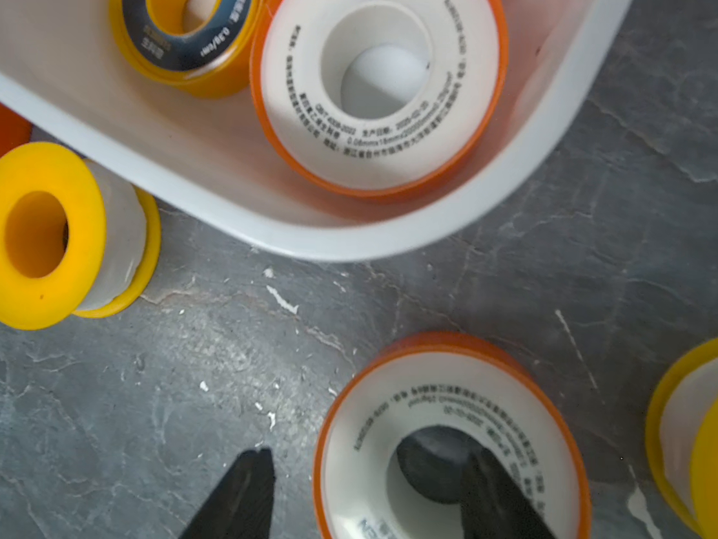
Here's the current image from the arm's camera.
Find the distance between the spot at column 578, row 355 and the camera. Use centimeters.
around 13.4 centimeters
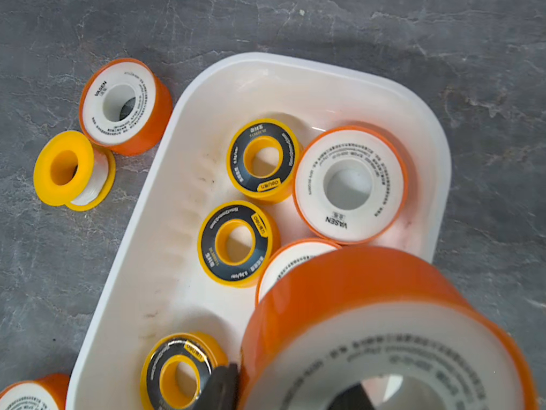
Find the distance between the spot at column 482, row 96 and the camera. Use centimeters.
around 24.0 centimeters
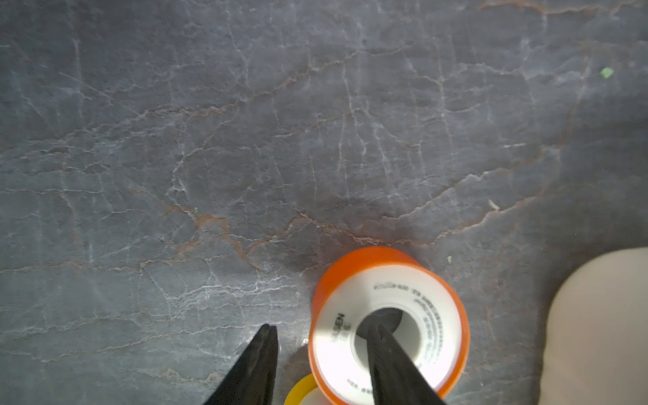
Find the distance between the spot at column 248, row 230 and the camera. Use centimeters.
around 11.7 centimeters
